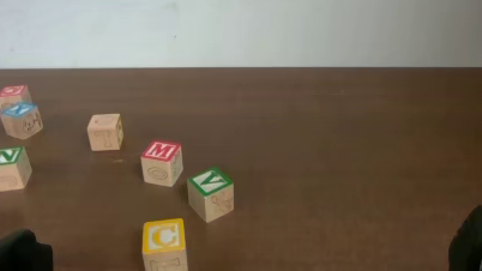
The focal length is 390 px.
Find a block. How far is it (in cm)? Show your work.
Pixel: (166, 263)
Opposite edges: (142, 252), (185, 247)
Span in the image = sqrt((185 - 142)^2 + (252 - 247)^2) = 43 px
True span ≈ 3.0 cm
Distance = focal length * true span / span in the image = 390 * 3.0 / 43 = 27.2 cm
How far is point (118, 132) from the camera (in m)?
0.426
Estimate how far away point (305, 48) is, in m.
0.612
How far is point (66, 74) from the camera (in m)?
0.614
